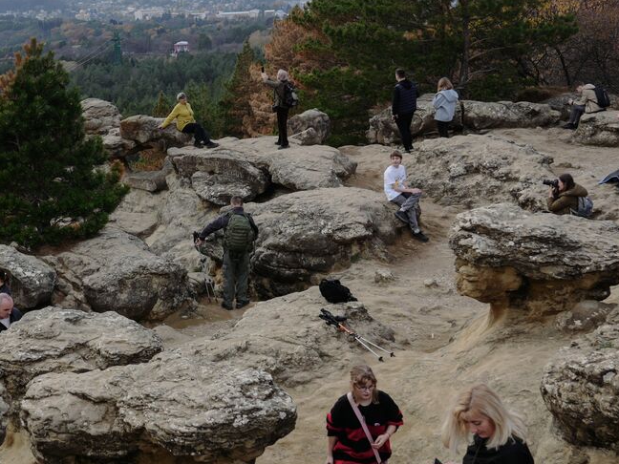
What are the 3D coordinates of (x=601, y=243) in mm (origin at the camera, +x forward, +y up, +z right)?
(10240, -170, 3457)

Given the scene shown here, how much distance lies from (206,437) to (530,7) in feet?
78.2

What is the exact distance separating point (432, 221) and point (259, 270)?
15.0 ft

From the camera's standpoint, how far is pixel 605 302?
34.2 feet

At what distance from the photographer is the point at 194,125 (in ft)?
77.0

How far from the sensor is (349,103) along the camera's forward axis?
30.1m

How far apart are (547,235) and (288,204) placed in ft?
30.0

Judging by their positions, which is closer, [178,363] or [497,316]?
[178,363]

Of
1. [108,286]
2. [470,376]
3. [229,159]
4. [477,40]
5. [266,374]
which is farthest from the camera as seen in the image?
[477,40]

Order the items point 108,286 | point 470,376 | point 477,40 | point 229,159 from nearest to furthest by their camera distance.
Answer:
point 470,376 → point 108,286 → point 229,159 → point 477,40

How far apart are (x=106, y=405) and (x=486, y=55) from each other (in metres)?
24.0

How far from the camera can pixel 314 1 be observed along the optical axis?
1202 inches

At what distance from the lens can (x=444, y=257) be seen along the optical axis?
59.5 ft

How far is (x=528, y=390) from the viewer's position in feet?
30.3

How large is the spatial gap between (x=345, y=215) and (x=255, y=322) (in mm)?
5221

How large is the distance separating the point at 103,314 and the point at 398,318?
5.33 m

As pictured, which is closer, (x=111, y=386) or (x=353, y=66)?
(x=111, y=386)

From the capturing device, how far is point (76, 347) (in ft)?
32.3

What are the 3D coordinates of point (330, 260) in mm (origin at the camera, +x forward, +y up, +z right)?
(17375, -619, 423)

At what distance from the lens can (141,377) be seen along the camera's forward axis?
824 centimetres

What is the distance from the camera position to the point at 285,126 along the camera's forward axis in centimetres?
2264

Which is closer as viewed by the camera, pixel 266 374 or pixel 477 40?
pixel 266 374

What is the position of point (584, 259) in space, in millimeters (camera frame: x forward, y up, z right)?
(10039, -347, 3203)
